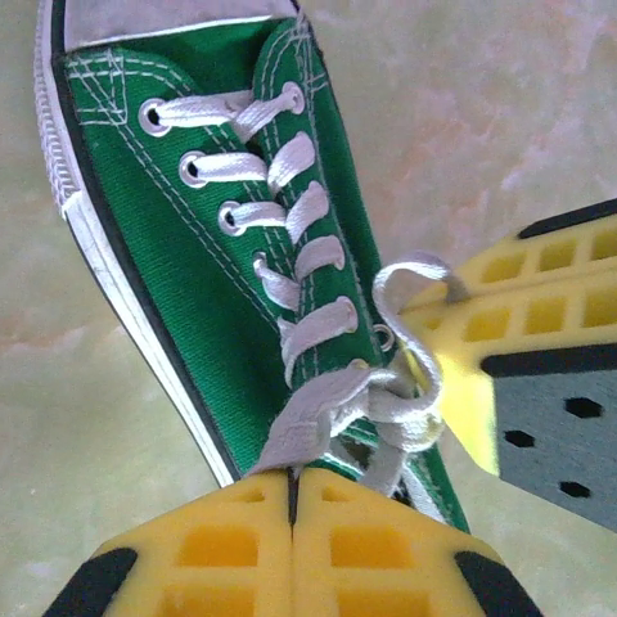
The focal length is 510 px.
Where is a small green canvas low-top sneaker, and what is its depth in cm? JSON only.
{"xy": [194, 144], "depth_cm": 13.9}
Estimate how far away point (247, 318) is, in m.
0.145
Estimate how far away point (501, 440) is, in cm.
10.5
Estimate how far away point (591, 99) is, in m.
0.264
